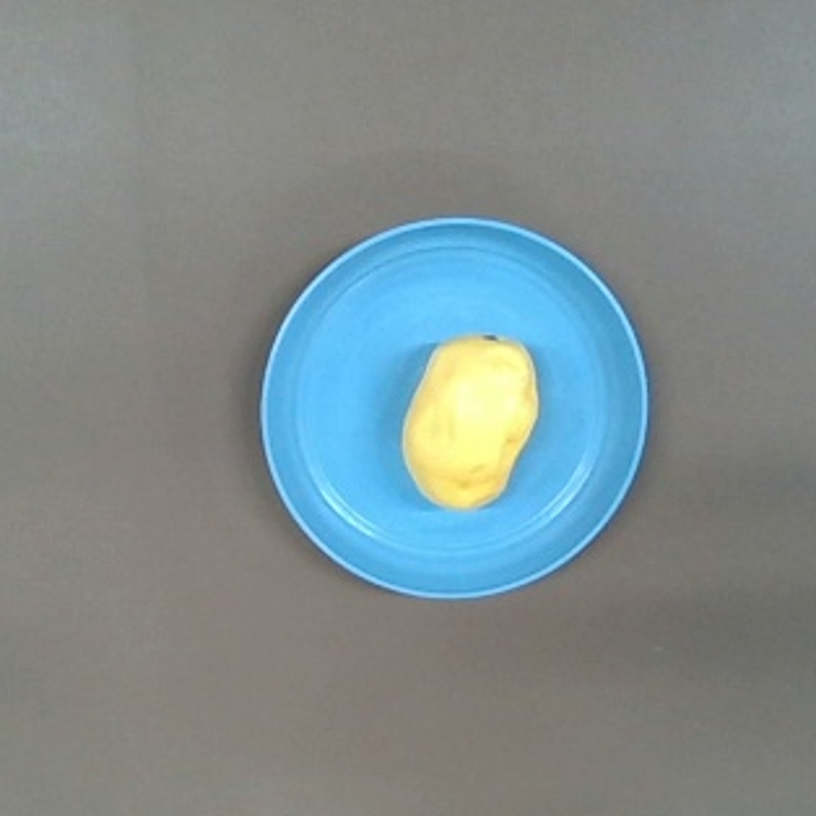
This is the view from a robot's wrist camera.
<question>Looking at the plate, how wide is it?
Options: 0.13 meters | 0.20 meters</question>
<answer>0.20 meters</answer>
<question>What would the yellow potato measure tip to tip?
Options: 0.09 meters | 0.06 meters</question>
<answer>0.09 meters</answer>
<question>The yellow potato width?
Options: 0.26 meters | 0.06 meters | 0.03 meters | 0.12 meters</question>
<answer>0.06 meters</answer>
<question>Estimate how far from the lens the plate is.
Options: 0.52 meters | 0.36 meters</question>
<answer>0.52 meters</answer>
